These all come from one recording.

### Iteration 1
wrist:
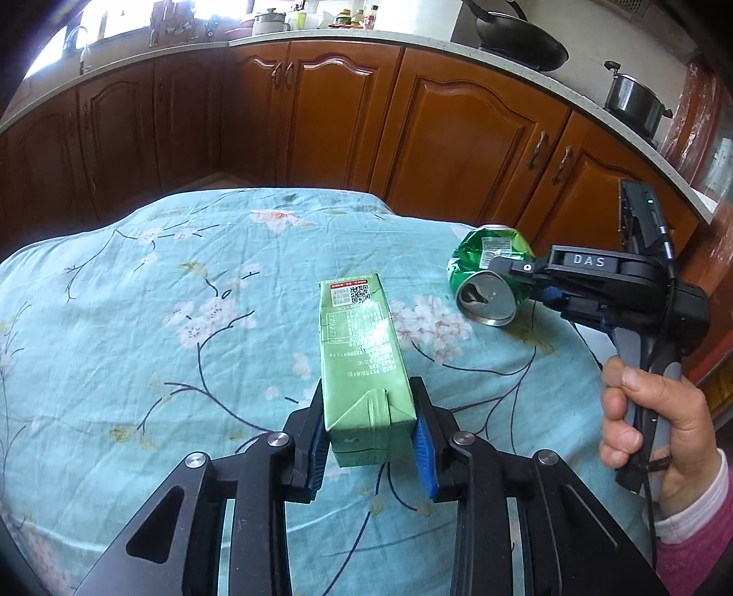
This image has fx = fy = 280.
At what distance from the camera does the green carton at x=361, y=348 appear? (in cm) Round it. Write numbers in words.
twelve centimetres

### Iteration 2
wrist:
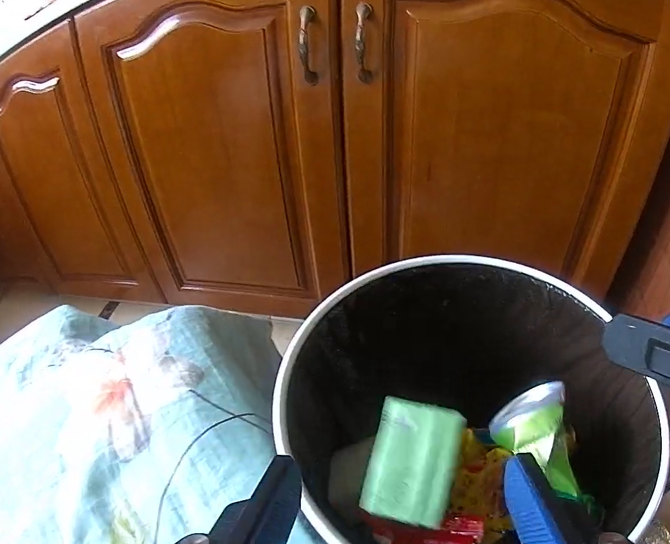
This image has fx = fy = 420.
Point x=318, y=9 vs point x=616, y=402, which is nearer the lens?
point x=616, y=402
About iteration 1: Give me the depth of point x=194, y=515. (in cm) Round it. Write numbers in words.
five centimetres
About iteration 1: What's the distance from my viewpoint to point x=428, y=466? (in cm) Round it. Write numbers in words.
seven centimetres
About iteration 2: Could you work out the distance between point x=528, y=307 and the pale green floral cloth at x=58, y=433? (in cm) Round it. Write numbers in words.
thirty-three centimetres
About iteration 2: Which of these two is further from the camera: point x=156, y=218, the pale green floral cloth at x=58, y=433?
point x=156, y=218
